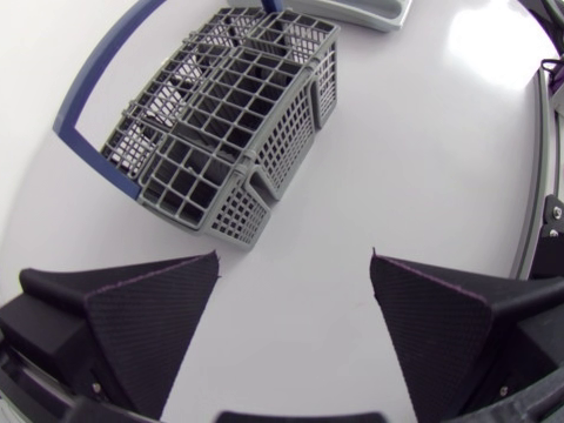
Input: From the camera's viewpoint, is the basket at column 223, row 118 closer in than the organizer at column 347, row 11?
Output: Yes.
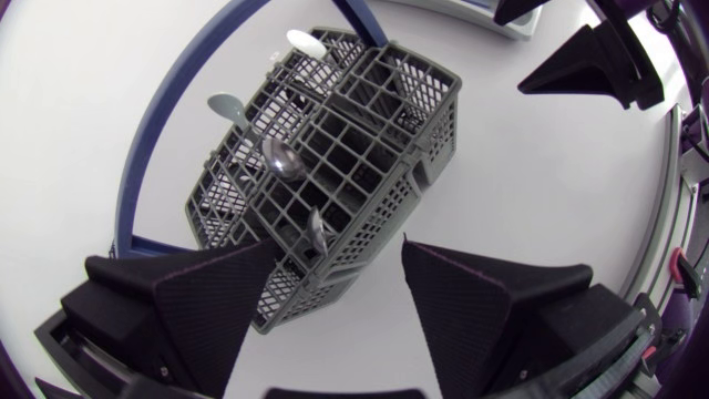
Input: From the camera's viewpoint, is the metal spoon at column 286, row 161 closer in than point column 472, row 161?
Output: Yes.
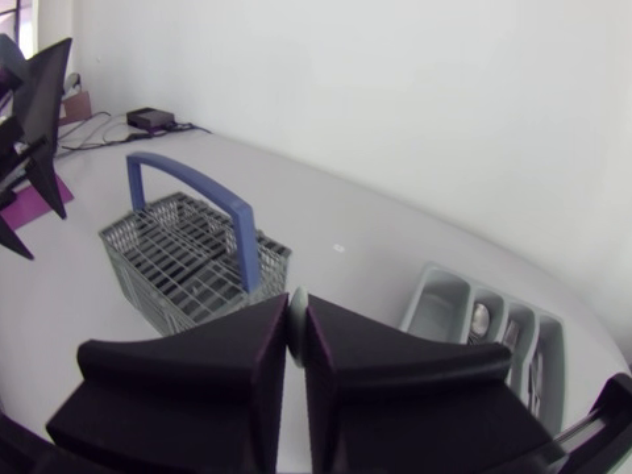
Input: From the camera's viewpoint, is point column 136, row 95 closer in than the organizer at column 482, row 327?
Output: No.
